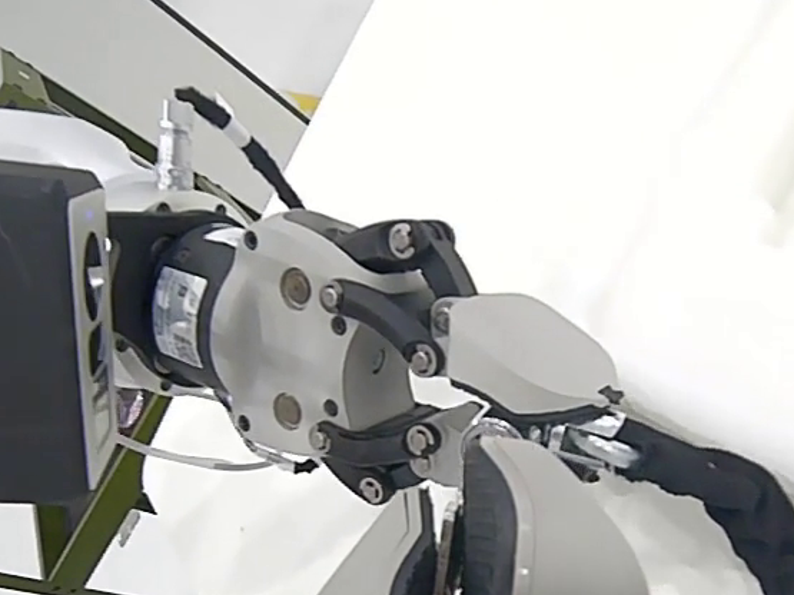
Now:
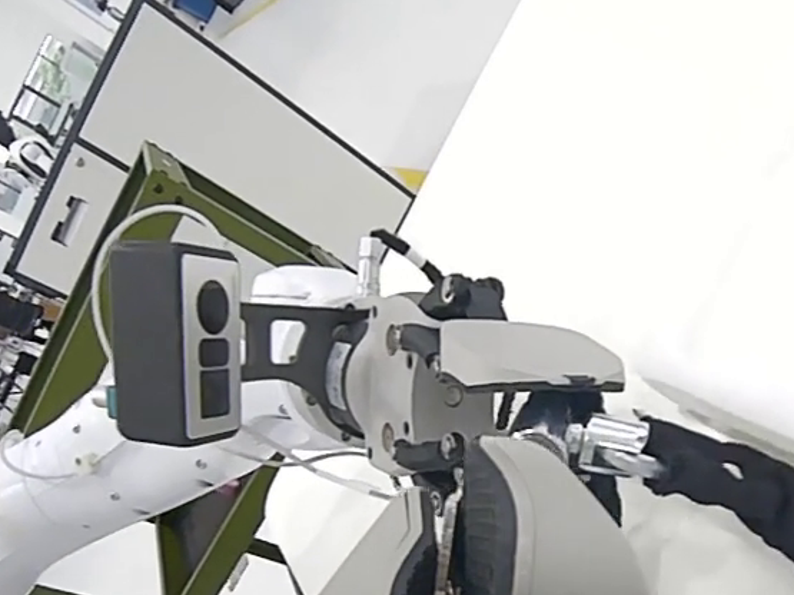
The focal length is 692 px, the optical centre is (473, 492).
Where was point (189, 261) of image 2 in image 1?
moved
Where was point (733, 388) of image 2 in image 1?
[644, 372]
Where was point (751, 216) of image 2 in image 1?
[665, 179]
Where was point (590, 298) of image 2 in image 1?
[490, 257]
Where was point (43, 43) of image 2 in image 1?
out of view
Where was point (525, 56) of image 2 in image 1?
out of view
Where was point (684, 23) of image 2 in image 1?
out of view
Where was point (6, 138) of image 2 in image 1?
out of view
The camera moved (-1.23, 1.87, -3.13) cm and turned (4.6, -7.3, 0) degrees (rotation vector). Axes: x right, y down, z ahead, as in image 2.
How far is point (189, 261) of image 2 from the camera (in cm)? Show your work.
Same point in image 1: it moved, so can't triangulate
Estimated depth ~ 22.6 cm
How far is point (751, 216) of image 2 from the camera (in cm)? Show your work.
Same point in image 1: (665, 179)
Lens distortion: too large to triangulate
Estimated depth ~ 30.0 cm
